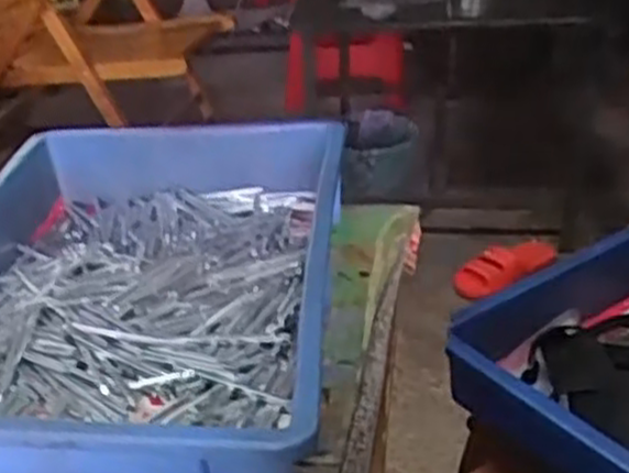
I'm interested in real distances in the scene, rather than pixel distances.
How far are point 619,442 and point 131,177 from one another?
0.504m

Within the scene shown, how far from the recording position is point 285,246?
739 mm

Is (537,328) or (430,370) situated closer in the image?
(537,328)

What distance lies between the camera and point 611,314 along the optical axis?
0.846 m

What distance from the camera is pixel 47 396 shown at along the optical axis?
0.566 metres

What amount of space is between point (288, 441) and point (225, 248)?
0.326 metres

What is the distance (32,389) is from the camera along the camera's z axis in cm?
57.3

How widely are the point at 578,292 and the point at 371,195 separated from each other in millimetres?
1173

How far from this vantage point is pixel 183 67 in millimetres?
2291

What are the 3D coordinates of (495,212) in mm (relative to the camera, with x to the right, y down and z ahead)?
(403, -50, 1995)

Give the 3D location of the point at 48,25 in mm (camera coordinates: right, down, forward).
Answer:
(-641, -505, 2110)

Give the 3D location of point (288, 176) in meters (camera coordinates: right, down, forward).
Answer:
(-0.025, -0.056, 0.833)

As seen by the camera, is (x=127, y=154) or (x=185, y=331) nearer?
(x=185, y=331)

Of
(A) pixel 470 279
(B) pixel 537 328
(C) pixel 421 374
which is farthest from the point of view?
(A) pixel 470 279

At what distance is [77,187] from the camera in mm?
847

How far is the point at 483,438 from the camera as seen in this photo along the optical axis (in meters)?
0.746

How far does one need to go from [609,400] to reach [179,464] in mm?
368

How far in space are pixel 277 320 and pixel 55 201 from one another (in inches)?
12.79

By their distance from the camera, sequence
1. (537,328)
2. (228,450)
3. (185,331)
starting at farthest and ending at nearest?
(537,328)
(185,331)
(228,450)

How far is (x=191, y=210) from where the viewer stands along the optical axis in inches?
31.82

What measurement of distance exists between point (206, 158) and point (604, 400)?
0.418 meters

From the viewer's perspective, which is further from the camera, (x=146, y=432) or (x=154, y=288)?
(x=154, y=288)

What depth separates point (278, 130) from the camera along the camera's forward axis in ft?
2.643
